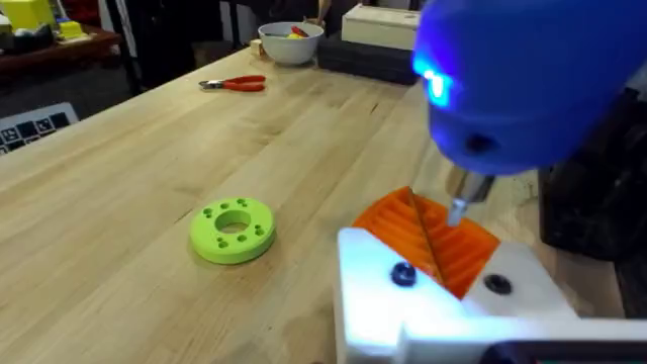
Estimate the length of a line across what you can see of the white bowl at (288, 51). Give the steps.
Actual size ≈ 12.2 cm
Edges: (262, 43), (316, 43)
Apparent size = 316 − 262 = 54 px
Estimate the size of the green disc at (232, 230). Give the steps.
Actual size ≈ 8.7 cm
Edges: (190, 230), (274, 230)
Apparent size = 274 − 190 = 84 px
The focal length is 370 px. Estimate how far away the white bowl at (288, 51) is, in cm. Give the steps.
Depth = focal length × actual size ÷ apparent size = 370 × 12.2 ÷ 54 = 83.6 cm
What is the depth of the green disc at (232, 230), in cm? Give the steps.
Depth = focal length × actual size ÷ apparent size = 370 × 8.7 ÷ 84 = 38.3 cm
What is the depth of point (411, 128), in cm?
62.5
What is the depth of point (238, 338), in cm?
30.8
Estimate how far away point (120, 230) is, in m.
0.406
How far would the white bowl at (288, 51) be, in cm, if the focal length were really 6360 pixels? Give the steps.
Depth = focal length × actual size ÷ apparent size = 6360 × 12.2 ÷ 54 = 1436.9 cm
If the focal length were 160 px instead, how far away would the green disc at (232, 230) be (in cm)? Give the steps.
Depth = focal length × actual size ÷ apparent size = 160 × 8.7 ÷ 84 = 16.6 cm
